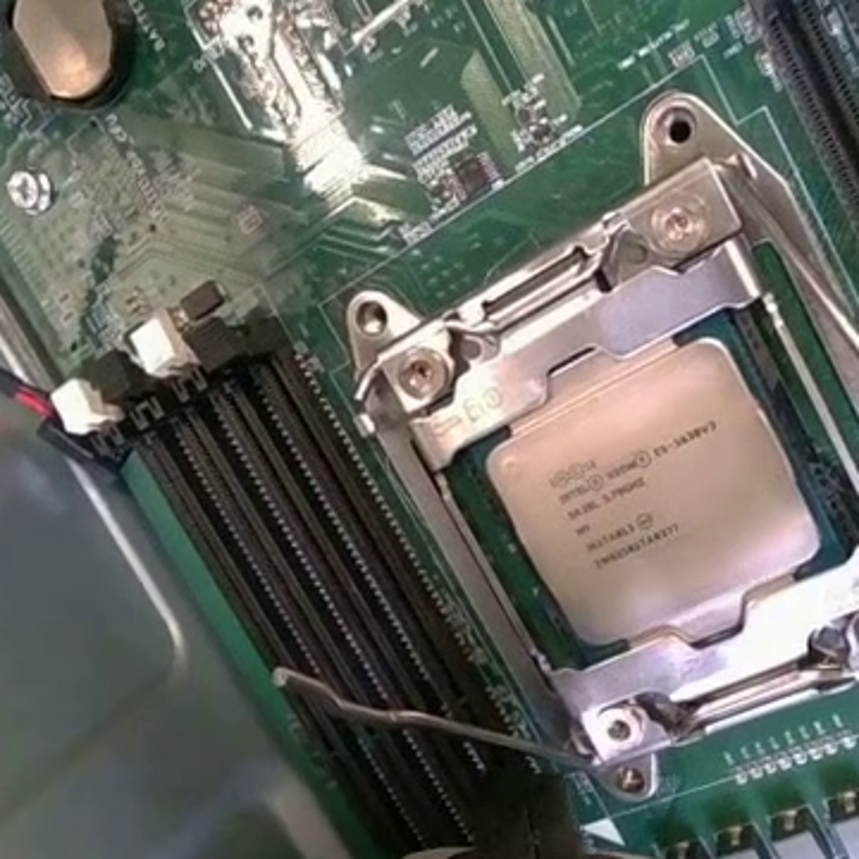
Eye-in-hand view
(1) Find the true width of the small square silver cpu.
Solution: Around 1.7 inches
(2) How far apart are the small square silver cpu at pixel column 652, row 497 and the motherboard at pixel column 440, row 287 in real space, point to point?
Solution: Around 2.0 inches
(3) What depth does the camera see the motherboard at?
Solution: Around 6.2 inches
